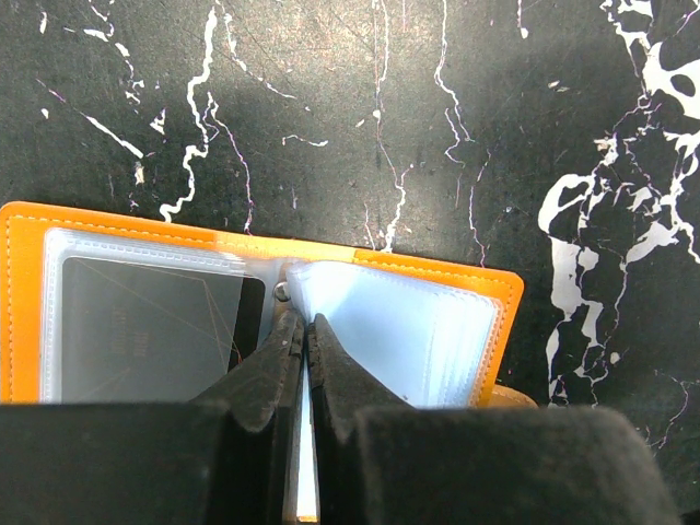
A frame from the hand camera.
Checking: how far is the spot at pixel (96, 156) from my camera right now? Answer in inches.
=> 5 inches
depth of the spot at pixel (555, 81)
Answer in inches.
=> 6 inches
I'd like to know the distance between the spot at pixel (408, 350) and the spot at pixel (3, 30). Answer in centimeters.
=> 15 centimeters
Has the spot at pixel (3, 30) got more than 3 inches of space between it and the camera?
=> yes
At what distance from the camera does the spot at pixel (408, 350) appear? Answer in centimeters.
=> 16 centimeters
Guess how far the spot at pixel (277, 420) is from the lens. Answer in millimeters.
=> 69 millimeters
